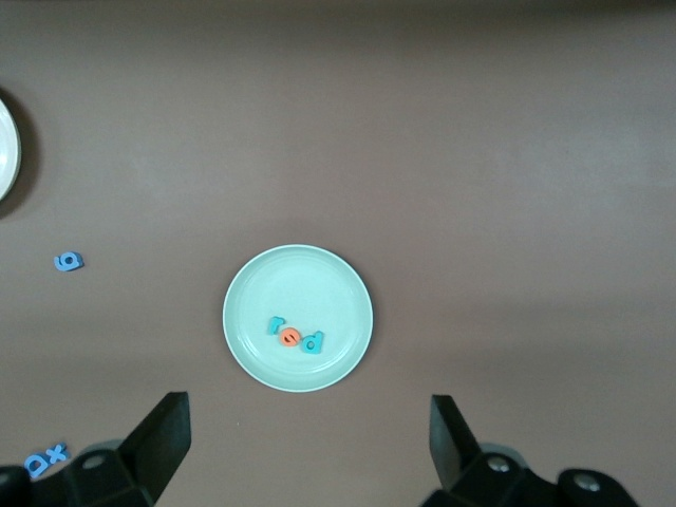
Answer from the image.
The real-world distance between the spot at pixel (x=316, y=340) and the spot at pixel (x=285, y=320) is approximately 5 centimeters.
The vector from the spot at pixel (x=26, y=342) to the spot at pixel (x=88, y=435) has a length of 16 centimeters.
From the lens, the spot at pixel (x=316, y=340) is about 56 centimeters away.
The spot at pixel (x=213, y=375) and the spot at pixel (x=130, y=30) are 48 centimeters apart.
